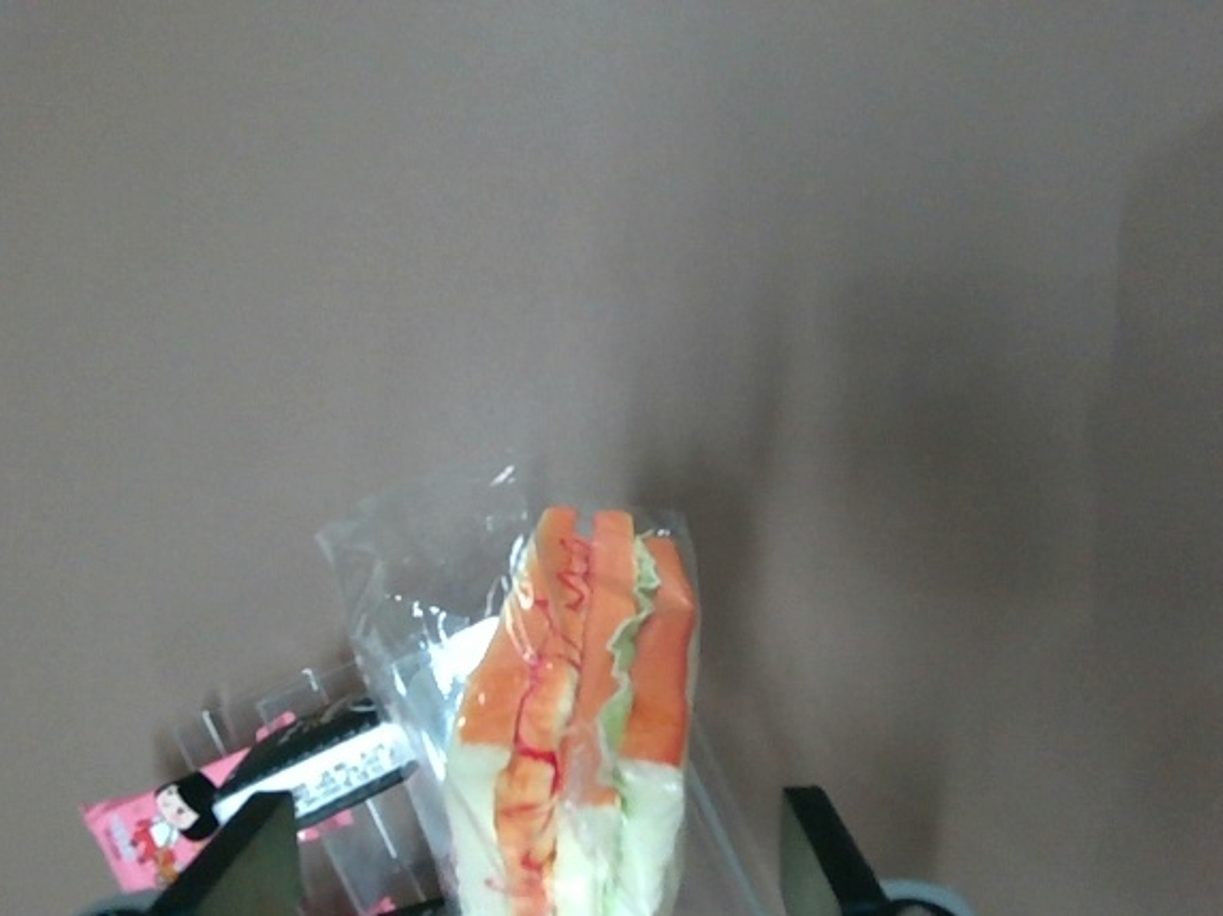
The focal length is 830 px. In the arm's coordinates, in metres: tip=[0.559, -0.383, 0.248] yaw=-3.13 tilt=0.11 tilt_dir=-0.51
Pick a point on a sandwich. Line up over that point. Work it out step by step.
Sandwich: pixel (570, 748)
Going straight down, the gripper lands at: (556, 772)
Gap right in the image ≈ 0.003 m
Gap up in the image ≈ 0.005 m
Image right, in the arm's axes = (cos(yaw), sin(yaw)) = (cos(-3.13), sin(-3.13)) = (-1.000, -0.012)
Image up, in the arm's axes = (-sin(yaw), cos(yaw)) = (0.012, -1.000)
Move = gap right * image right + gap up * image up = 0.003 * (-1.000, -0.012) + 0.005 * (0.012, -1.000) = (-0.003, -0.005) m
New position = tip + move = (0.559, -0.383) + (-0.003, -0.005) = (0.556, -0.388) m
Length of the move = sqrt((-0.003)^2 + (-0.005)^2) = 0.006 m
Lined up before the move (within 0.02 m)? 0.006 < 0.02, so yes
